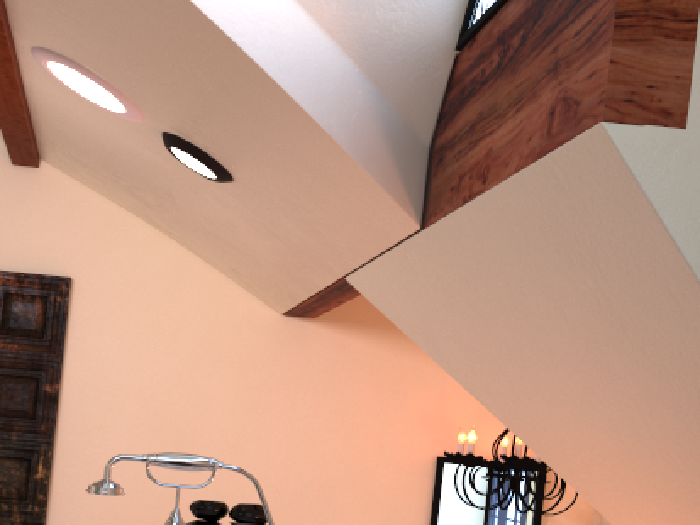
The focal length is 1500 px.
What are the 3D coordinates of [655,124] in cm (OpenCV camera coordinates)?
(44, -20, 226)

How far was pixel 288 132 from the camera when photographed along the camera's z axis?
340cm

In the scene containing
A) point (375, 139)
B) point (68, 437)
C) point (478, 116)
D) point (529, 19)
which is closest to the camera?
point (529, 19)

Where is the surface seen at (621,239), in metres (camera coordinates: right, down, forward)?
(0.42, -0.03, 2.42)

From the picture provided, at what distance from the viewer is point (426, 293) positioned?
371 centimetres

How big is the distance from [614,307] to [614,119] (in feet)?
1.50

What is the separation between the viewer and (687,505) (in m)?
2.84

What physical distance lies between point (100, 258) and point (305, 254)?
1582 millimetres

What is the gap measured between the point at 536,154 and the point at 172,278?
349cm

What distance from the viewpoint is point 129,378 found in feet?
19.2

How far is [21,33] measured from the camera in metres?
4.00

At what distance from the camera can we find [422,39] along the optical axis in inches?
129

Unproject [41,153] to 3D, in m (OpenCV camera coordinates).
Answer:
(-1.17, -0.41, 5.74)

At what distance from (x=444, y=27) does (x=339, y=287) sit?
1592 mm

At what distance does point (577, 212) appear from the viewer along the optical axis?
252 cm

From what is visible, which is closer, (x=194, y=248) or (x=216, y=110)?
(x=216, y=110)

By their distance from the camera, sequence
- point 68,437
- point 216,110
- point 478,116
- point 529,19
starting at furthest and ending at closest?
point 68,437 → point 216,110 → point 478,116 → point 529,19

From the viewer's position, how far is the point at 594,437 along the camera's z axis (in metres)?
3.13

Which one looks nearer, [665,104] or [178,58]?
[665,104]

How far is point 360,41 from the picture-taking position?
3.25 m

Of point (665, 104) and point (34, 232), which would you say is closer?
point (665, 104)

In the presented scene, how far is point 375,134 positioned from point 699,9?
3.70ft

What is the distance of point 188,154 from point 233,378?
192 cm
